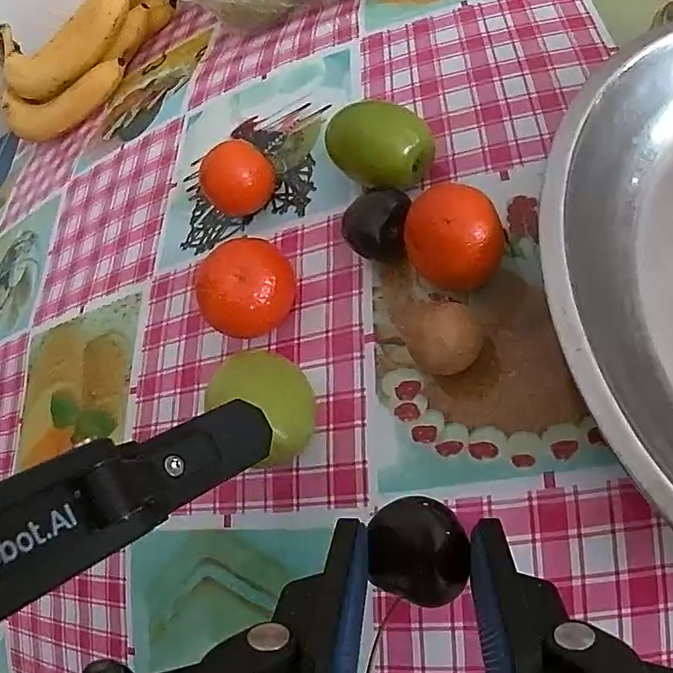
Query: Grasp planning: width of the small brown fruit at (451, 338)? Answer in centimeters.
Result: 2.4 cm
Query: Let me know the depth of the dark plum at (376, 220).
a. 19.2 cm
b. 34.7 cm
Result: a
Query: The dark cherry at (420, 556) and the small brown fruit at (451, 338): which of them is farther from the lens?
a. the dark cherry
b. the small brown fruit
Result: b
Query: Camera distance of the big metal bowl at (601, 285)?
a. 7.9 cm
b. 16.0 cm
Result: b
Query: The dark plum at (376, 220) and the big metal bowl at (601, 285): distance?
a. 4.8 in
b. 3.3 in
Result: b
